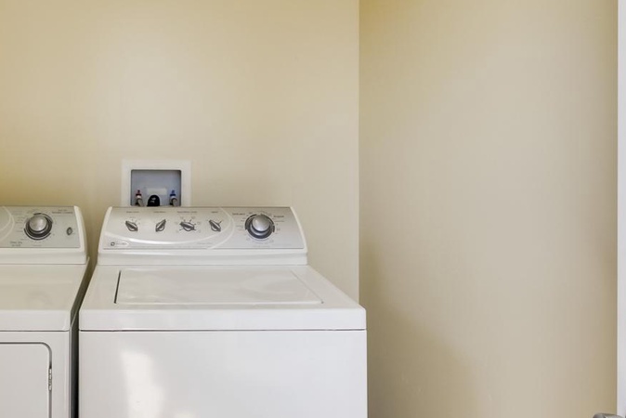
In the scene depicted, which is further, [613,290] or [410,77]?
[410,77]

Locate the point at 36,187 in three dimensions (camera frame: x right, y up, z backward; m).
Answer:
(-1.03, 0.07, -2.62)

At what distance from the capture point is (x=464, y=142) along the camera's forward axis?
1.99 metres

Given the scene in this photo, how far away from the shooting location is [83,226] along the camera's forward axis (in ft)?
7.90

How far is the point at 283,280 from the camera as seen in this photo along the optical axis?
82.5 inches

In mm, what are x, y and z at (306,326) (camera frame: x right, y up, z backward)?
(-28, -262, -1766)

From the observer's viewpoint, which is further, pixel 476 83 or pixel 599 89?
pixel 476 83

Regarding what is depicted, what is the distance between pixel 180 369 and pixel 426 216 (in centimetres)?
92

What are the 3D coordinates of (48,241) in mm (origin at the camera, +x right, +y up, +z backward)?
(-846, -110, -2270)

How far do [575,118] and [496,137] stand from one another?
1.06 ft

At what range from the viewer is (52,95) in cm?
259

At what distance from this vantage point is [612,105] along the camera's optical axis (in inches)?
55.1

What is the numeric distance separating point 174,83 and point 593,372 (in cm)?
173

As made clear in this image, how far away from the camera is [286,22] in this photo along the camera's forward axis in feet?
9.08

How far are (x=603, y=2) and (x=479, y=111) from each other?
53 cm

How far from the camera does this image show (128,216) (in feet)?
7.83

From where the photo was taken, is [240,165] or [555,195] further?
[240,165]

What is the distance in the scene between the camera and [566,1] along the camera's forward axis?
4.94 ft

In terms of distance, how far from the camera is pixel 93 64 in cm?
261

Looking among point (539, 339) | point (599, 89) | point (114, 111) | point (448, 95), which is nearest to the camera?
point (599, 89)

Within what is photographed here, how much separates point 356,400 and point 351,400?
1 cm

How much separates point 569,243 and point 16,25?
1995 mm

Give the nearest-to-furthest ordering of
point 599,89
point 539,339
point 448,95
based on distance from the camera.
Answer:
point 599,89
point 539,339
point 448,95
